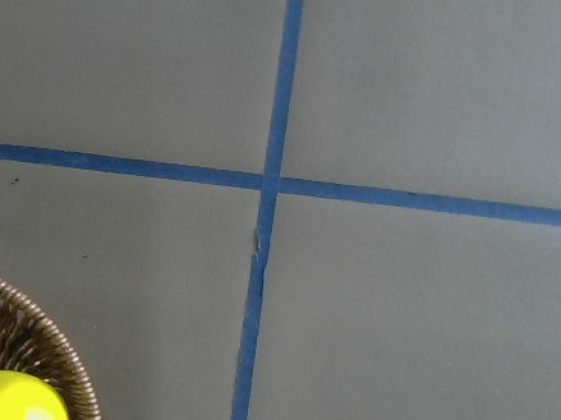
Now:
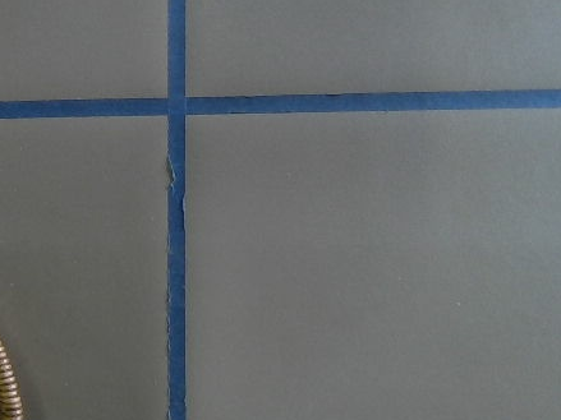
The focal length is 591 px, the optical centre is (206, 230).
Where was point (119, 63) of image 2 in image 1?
[222, 135]
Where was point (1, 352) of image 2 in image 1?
[93, 398]
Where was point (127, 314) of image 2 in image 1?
[199, 367]
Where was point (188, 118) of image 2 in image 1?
[279, 195]
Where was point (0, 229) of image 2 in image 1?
[90, 273]
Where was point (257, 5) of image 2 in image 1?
[356, 102]
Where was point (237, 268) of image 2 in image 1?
[305, 337]
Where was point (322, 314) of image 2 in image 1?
[376, 388]
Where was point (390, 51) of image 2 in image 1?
[470, 161]
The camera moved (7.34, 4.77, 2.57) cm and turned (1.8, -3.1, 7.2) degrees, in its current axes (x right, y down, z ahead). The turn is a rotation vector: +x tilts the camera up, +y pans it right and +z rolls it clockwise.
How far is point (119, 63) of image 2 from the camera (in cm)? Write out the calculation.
Match in image 1: (222, 135)
Lens distortion: small
Without the rotation = (222, 135) rotated by (-1.8, 3.1, -7.2) degrees = (243, 150)
Disparity in x = 243 - 119 = 124 px
Pixels from centre = 243 - 206 = 37 px
Depth = (focal length * move right - pixels from centre * move ahead) / disparity = (591 * 7.34 - 37 * 2.57) / 124 = (4337.94 - 95.09) / 124 = 4242.85 / 124 = 34.2 cm
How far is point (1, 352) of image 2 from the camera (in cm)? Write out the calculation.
Match in image 1: (93, 398)
Lens distortion: small
Without the rotation = (93, 398) rotated by (-1.8, 3.1, -7.2) degrees = (148, 428)
Disparity in x = 148 - 1 = 147 px
Pixels from centre = 148 - 206 = -58 px
Depth = (focal length * move right - pixels from centre * move ahead) / disparity = (591 * 7.34 - (-58) * 2.57) / 147 = (4337.94 - (-149.06)) / 147 = 4487 / 147 = 30.5 cm
